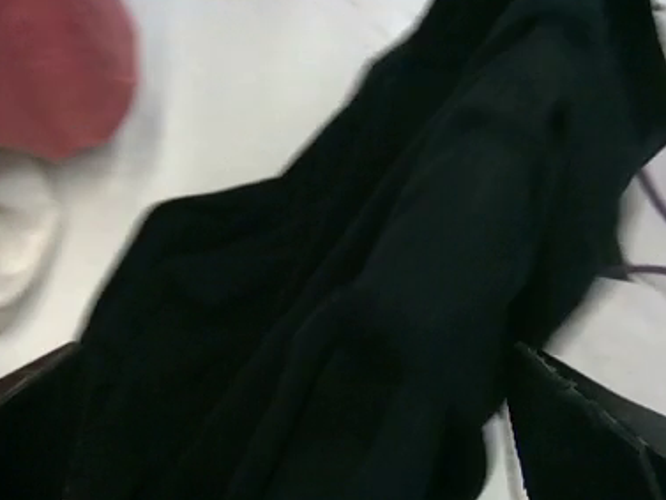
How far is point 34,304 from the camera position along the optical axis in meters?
0.493

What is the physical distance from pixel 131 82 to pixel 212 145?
10.0cm

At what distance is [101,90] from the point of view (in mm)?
490

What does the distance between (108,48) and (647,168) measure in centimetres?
46.8

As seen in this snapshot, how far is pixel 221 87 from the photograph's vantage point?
623mm

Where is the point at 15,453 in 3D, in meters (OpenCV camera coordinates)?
(-0.052, 0.033, 0.110)

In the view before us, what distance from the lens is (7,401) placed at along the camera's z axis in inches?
4.28

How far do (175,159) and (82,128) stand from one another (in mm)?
90

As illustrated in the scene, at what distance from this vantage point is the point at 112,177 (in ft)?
1.833

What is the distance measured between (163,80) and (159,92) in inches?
0.60

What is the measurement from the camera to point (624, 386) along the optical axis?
0.508 meters

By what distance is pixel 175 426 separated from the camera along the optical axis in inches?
16.64

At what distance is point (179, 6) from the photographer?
0.671 m

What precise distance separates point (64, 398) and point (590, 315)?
0.480 metres

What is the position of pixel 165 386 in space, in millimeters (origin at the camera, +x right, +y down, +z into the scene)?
(-107, 87, 434)

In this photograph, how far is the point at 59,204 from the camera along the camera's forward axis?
1.768 feet

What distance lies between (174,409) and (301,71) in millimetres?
350

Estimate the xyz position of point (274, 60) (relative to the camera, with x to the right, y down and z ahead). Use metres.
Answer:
(-0.055, -0.176, 0.648)
